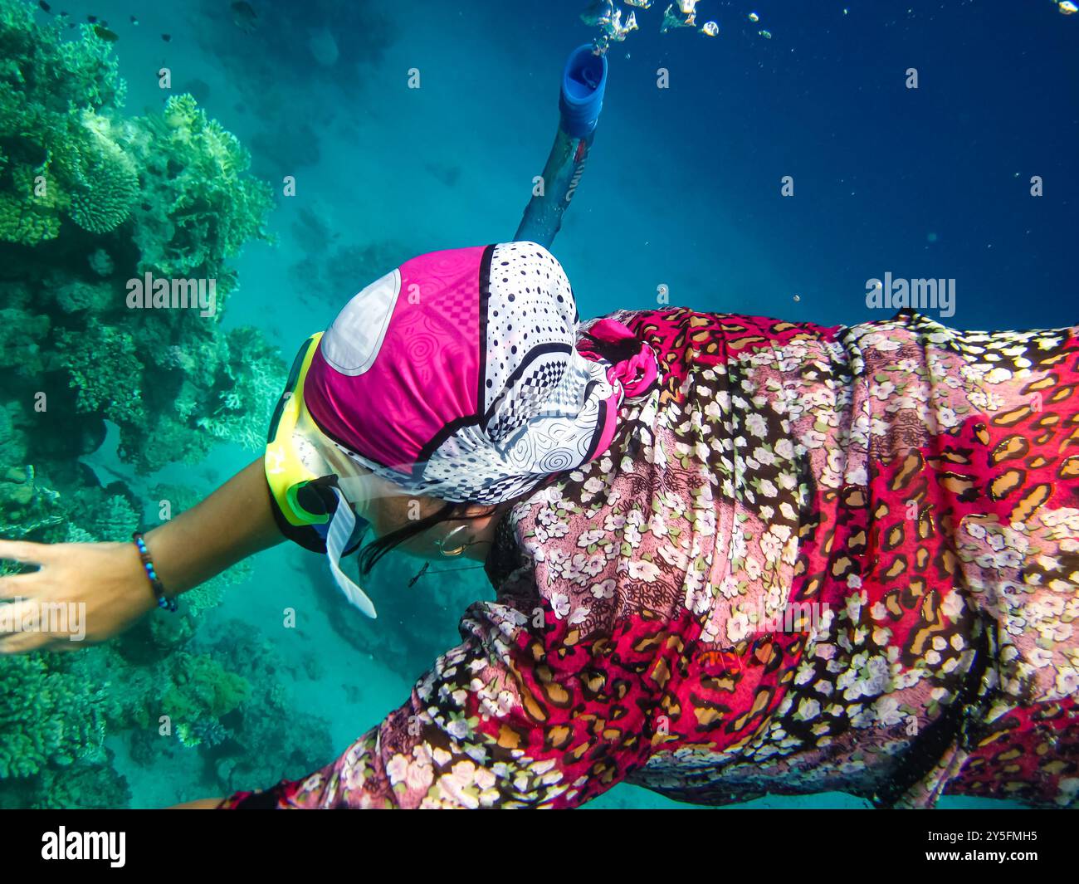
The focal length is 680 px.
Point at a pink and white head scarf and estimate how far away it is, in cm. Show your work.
Position in the image: (471, 374)
Edges: (306, 381), (656, 368)
Span in the image = √((656 − 306)² + (381 − 368)²) = 350 px
Physical span ≈ 23.3 cm
Depth = focal length × physical span / span in the image = 680 × 23.3 / 350 = 45.3 cm
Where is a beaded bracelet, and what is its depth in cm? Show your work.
Position in the image: (152, 573)
Edges: (134, 534), (169, 610)
Span in the image = √((169 − 134)² + (610 − 534)²) = 84 px
Physical span ≈ 6.9 cm
Depth = focal length × physical span / span in the image = 680 × 6.9 / 84 = 55.9 cm
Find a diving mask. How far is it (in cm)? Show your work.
Position in the image: (316, 476)
Edges: (301, 347), (370, 617)
Span in the image = √((370 − 301)² + (617 − 347)²) = 279 px
Physical span ≈ 20.0 cm
Depth = focal length × physical span / span in the image = 680 × 20.0 / 279 = 48.7 cm
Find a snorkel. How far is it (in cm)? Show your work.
Position in the image: (359, 339)
Edges: (286, 520), (605, 58)
Span in the image = √((605 − 286)² + (520 − 58)²) = 561 px
Physical span ≈ 40.0 cm
Depth = focal length × physical span / span in the image = 680 × 40.0 / 561 = 48.5 cm
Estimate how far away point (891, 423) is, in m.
0.469
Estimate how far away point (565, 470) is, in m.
0.496
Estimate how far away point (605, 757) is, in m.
0.455
